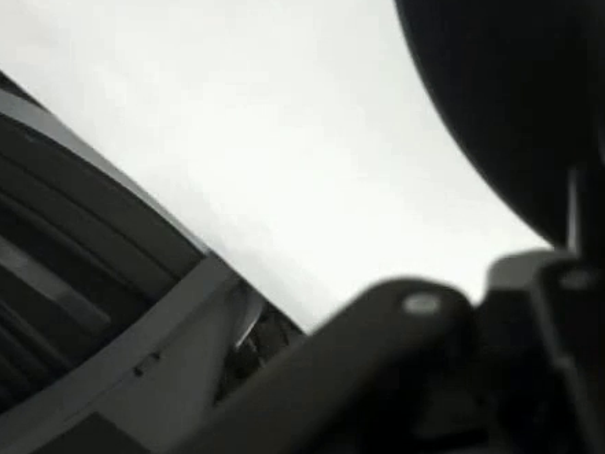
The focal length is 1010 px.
[request] does the camera sit more than 10 in from the spot at (177, 195)
True or false?
[reply] true
[request] Between the spot at (458, 231) and the spot at (10, 21), which is further from where the shot was taken?
[reply] the spot at (10, 21)
[request] Tell me the distance from the viewpoint to the spot at (54, 30).
[reply] I'd estimate 18 in.
